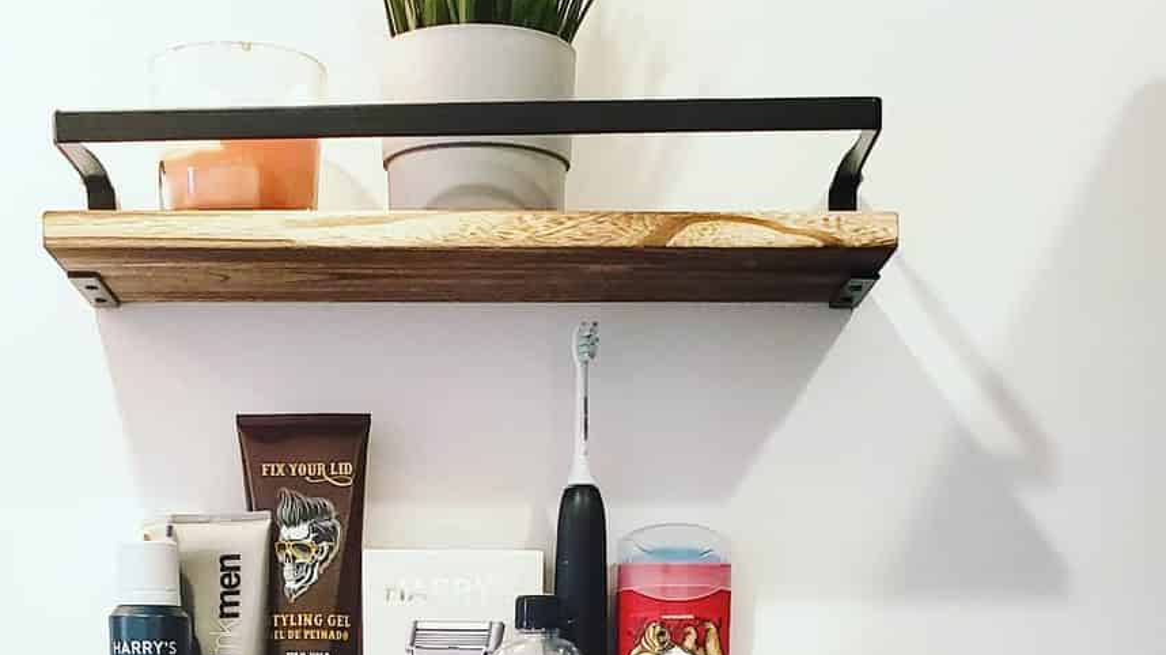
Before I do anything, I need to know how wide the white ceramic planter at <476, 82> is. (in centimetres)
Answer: approximately 9.5 cm
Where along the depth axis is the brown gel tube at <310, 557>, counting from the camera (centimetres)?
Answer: approximately 110.9 cm
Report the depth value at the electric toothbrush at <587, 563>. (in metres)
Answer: approximately 1.105 m
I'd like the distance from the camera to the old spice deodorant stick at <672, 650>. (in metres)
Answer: approximately 1.094 m
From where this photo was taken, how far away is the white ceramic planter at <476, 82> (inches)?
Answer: approximately 42.2 in
